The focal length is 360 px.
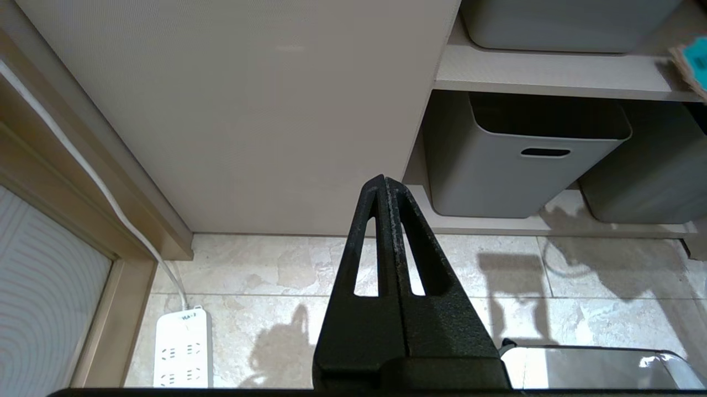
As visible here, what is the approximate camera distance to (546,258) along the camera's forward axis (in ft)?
2.73

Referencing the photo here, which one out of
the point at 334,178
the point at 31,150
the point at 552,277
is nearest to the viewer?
the point at 31,150

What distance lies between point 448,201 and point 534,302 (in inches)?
11.81

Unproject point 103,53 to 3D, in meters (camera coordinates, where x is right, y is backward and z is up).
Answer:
(-0.267, -0.380, 0.158)

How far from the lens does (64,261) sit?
539 millimetres

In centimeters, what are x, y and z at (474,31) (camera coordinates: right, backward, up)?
(15.6, -45.7, 21.8)

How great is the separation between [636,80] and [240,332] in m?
0.78

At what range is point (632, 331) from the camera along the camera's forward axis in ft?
2.52

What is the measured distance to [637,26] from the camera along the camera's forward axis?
1.438 ft

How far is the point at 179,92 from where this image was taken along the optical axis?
1.416 feet

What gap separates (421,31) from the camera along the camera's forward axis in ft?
1.19

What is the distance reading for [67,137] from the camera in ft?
1.36

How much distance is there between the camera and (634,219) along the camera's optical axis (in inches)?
32.01

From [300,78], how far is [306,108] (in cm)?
5.0

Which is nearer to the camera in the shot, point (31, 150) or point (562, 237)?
point (31, 150)

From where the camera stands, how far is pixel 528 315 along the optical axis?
2.529 ft

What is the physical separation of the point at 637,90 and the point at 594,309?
0.53 m

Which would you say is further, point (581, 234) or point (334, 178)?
point (581, 234)

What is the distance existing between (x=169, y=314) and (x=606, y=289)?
37.21 inches

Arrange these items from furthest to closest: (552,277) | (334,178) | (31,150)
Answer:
1. (552,277)
2. (334,178)
3. (31,150)

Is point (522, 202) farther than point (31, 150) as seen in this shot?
Yes

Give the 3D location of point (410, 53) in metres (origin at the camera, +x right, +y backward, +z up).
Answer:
(0.062, -0.387, 0.161)

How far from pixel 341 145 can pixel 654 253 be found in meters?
0.84
